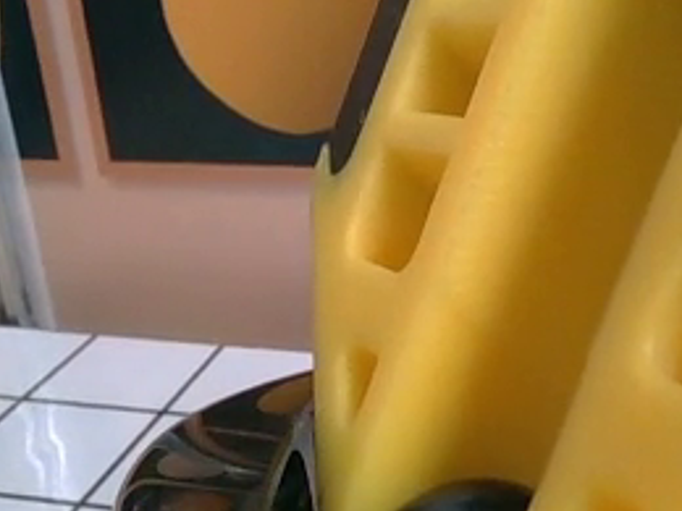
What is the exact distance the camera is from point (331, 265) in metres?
0.087

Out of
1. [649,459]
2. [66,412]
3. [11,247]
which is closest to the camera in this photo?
[649,459]

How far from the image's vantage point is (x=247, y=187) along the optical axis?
30.73 inches

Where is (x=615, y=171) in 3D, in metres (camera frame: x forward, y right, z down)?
(0.080, 0.022, -0.007)

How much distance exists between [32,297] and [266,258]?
205 millimetres

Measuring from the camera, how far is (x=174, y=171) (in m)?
0.796

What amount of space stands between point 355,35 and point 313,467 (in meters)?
0.653

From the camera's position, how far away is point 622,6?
7.8 cm

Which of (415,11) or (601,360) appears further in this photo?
(415,11)

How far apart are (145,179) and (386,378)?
749 millimetres

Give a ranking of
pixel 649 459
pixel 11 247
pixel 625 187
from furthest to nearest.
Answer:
pixel 11 247, pixel 625 187, pixel 649 459

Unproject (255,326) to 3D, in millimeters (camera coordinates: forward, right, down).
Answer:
(818, -64, 56)

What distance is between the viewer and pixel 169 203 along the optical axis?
31.80 inches

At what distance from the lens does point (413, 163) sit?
84 mm

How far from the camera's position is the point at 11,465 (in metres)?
0.622

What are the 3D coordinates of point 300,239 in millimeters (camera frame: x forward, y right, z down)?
(782, -28, -11)

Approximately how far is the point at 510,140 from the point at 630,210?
13 mm

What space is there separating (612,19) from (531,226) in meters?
0.017

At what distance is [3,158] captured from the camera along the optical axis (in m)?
0.825

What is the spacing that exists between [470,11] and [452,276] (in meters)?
0.022

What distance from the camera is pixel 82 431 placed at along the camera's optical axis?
65.1 centimetres

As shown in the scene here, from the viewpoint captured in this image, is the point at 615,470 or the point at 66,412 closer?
the point at 615,470

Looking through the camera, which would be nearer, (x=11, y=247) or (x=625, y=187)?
(x=625, y=187)
